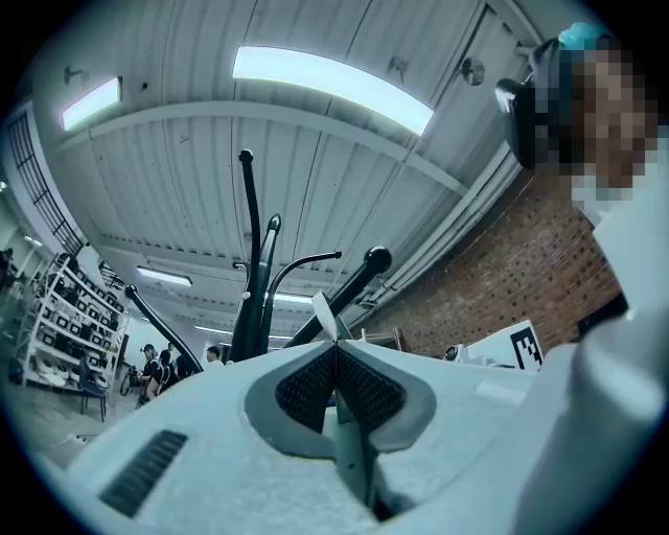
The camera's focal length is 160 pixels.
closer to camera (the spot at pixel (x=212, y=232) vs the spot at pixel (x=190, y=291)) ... the spot at pixel (x=212, y=232)
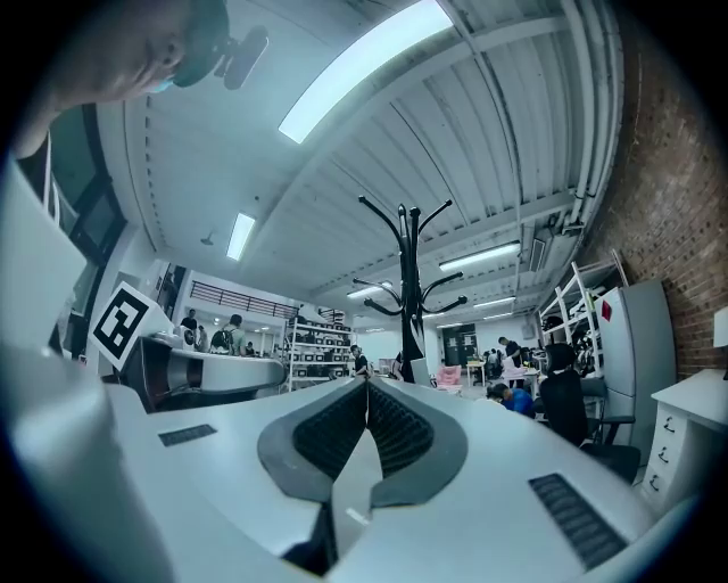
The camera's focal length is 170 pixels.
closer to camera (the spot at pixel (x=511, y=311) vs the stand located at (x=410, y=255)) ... the stand located at (x=410, y=255)
